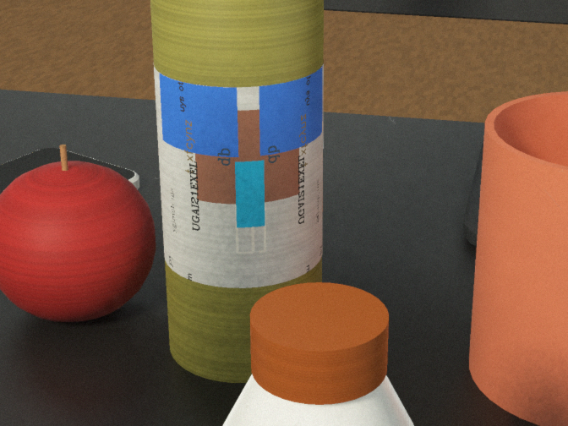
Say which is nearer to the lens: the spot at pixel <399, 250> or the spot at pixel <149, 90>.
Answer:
spot at pixel <399, 250>
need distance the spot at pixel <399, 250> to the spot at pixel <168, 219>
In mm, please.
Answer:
147
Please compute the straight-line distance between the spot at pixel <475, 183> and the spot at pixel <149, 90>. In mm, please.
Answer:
2316
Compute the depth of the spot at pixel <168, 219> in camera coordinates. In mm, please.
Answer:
419
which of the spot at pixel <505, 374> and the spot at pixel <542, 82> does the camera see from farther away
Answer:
spot at pixel <542, 82>
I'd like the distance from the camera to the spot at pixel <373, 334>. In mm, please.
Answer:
241
